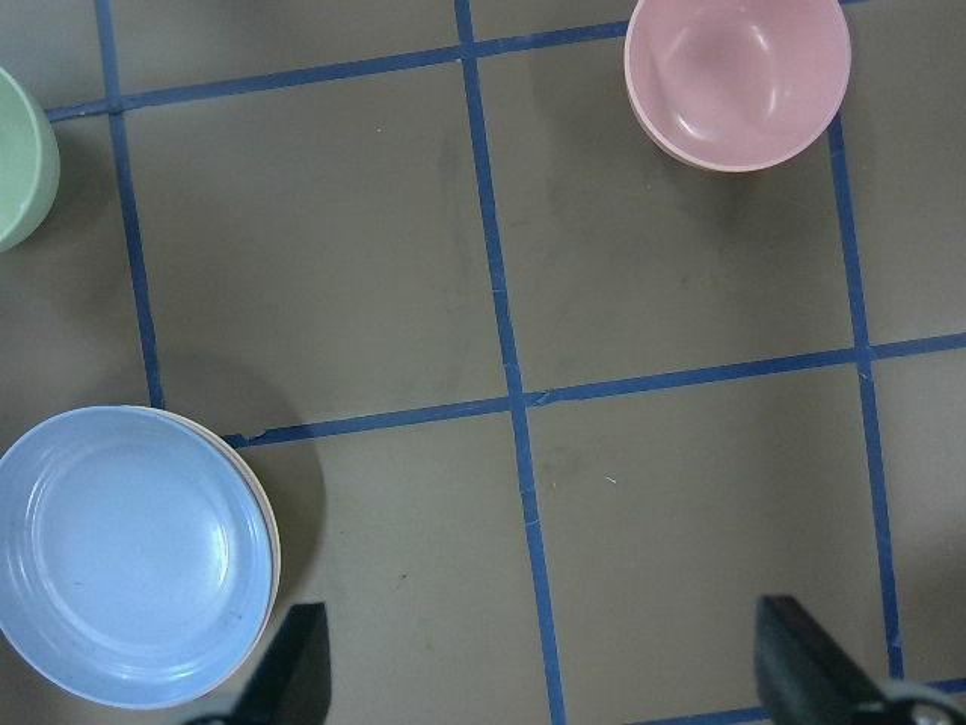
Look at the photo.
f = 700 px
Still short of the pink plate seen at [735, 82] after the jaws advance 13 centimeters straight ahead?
Yes

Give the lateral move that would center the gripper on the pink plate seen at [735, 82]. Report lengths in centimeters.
right by 15.2

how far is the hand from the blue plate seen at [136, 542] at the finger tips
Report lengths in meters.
0.412

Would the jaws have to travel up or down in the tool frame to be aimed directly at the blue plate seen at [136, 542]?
down

